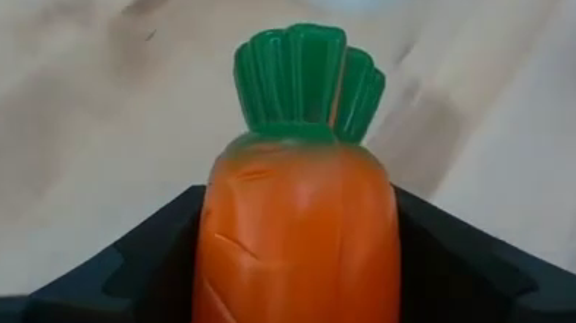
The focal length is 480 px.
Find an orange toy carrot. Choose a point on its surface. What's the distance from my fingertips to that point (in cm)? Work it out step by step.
Where the fingertips would meet: at (286, 204), depth ≈ 11.0 cm
Orange toy carrot: at (298, 250), depth ≈ 7.2 cm
Ahead = object depth - fingertip depth = 7.2 - 11.0 = -3.8 cm
Right of the fingertips ≈ -0.2 cm
Down from the fingertips ≈ 0.0 cm
Total distance = √(ahead² + right² + down²) = √((-3.8)² + (-0.2)² + 0.0²) = 3.8 cm
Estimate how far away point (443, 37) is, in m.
0.20
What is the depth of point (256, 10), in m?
0.19
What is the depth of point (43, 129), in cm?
15.6
